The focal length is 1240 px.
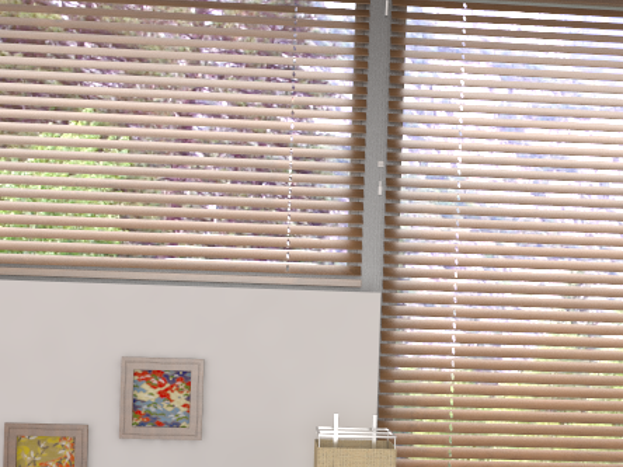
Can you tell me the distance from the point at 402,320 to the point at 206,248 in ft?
1.85

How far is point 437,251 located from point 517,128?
43 cm

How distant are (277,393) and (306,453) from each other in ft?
0.55

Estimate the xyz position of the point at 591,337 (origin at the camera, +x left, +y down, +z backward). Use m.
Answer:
(-0.79, 0.29, -3.45)

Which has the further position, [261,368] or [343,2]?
[343,2]

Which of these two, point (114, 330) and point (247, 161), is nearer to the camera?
point (114, 330)

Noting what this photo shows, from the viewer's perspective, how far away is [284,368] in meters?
3.08

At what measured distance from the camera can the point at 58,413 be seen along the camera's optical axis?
306 cm

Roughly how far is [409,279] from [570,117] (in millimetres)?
628

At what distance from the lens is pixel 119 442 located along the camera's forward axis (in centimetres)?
306

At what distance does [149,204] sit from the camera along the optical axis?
11.3ft

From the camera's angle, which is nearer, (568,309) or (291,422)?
(291,422)

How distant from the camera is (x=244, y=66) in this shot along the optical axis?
3.46 meters

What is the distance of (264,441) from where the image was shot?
307 cm

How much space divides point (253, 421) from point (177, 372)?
0.22 m

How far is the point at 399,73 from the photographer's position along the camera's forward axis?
346 centimetres

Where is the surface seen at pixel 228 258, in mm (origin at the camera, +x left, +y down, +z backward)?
(228, 71, -3431)

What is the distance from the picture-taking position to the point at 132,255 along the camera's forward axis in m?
3.42

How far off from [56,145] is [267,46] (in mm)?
620

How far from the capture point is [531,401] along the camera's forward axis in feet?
11.1

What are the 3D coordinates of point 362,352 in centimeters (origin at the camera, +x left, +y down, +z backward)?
(-13, 30, -309)
